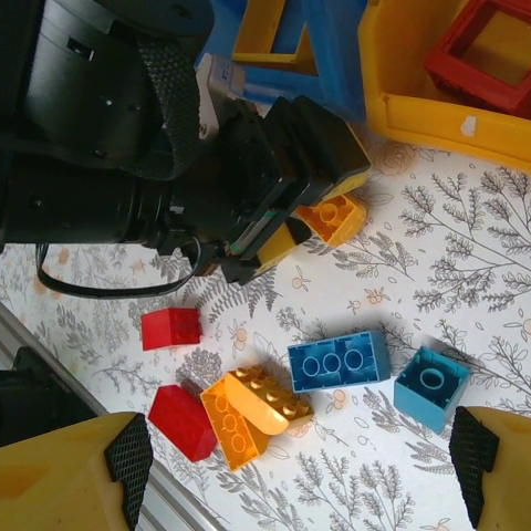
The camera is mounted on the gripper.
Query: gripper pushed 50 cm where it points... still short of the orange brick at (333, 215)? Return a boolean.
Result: False
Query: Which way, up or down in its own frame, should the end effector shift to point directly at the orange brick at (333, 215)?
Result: Down
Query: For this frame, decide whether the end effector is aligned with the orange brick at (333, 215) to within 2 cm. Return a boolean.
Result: False
